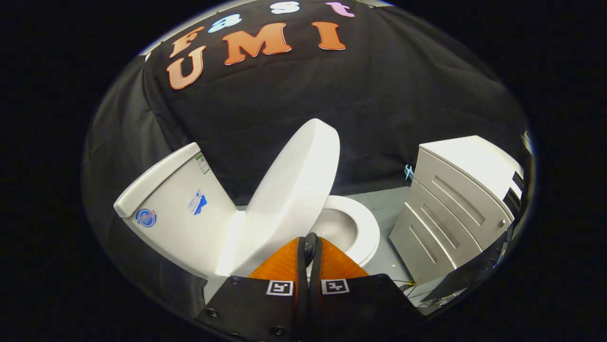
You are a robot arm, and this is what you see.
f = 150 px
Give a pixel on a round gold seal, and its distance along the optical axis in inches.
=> Not in this picture
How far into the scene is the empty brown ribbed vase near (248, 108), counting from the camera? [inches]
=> Not in frame
Point (234, 116) vs point (374, 125), which is nearer the lens?
=> Point (234, 116)
